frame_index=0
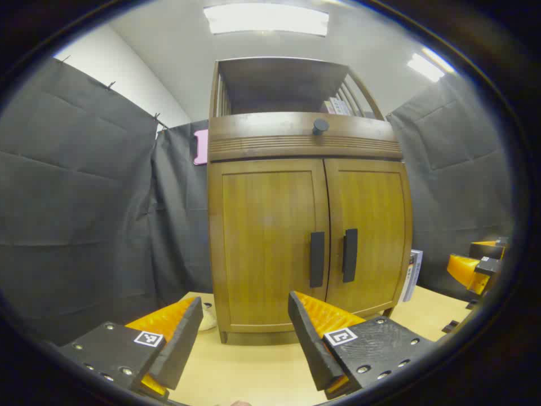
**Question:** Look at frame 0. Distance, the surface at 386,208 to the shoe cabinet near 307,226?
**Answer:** 7.2 in.

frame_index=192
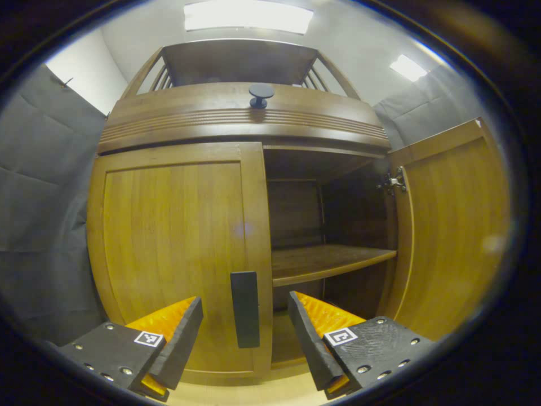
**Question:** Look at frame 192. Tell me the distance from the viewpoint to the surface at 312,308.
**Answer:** 4.1 in.

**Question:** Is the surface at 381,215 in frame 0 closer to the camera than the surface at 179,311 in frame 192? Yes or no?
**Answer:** No.

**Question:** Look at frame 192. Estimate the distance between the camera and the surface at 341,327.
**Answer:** 2.9 in.

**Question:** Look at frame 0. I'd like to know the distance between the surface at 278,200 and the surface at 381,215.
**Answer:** 8.4 in.

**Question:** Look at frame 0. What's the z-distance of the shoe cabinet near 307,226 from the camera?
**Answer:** 11.3 in.

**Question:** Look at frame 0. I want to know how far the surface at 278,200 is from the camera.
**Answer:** 11.1 in.

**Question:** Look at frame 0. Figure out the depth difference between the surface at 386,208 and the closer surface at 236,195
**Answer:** 1.6 in.

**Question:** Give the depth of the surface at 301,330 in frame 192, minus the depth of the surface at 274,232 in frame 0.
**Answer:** -7.7 in.

